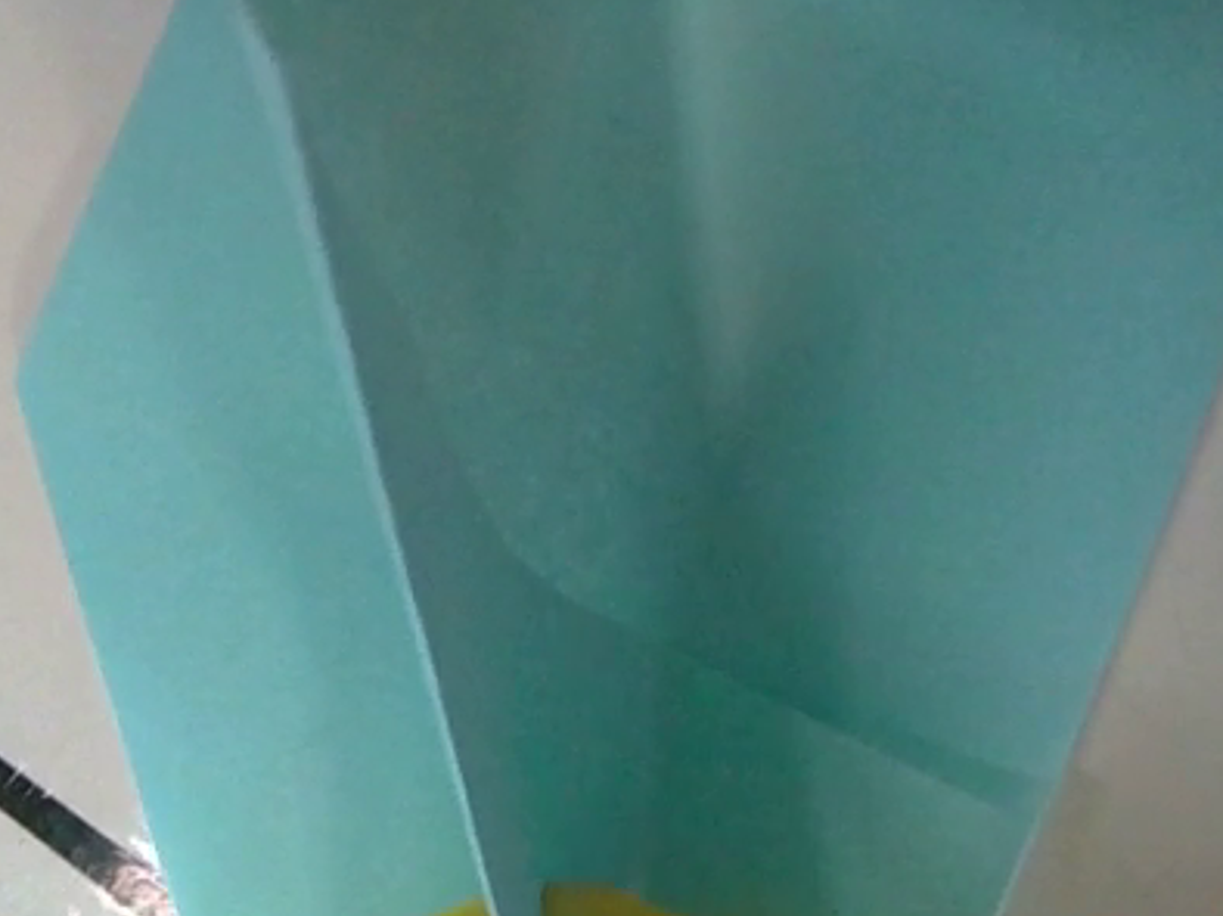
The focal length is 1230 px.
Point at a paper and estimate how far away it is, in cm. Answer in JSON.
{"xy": [765, 308], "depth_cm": 9.7}
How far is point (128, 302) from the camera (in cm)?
11.6
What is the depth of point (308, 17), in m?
0.113
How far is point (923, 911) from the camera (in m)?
0.090
